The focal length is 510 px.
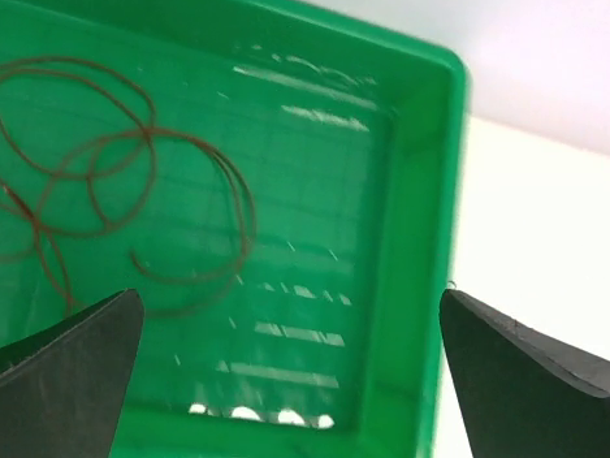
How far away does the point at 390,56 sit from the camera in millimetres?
295

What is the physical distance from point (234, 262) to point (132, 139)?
94 mm

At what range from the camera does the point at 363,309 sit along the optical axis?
0.318m

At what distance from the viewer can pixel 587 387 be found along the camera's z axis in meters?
0.077

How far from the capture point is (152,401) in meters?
0.272

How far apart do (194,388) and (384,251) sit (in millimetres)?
143

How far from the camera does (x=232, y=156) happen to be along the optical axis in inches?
12.21

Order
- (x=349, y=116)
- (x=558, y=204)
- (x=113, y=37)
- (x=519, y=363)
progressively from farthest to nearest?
(x=558, y=204), (x=349, y=116), (x=113, y=37), (x=519, y=363)

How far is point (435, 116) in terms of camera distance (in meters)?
0.308

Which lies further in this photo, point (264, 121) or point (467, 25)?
point (264, 121)

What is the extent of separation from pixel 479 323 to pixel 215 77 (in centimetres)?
24.8

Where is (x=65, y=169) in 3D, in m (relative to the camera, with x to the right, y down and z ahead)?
(-0.137, -0.033, 0.280)

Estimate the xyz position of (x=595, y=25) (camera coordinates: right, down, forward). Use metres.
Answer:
(0.150, -0.106, 0.269)

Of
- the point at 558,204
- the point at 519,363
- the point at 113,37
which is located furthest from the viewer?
the point at 558,204

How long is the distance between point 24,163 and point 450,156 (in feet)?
0.786

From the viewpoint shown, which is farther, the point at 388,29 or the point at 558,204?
the point at 558,204

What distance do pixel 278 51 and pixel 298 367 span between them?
0.190 m

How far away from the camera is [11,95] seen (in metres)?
0.278

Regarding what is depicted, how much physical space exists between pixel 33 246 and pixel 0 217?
0.023 metres

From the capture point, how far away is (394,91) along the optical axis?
12.93 inches

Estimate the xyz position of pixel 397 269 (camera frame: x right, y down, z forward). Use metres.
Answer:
(0.054, 0.025, 0.308)

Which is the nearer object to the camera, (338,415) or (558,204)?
(338,415)

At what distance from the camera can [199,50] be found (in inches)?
12.22
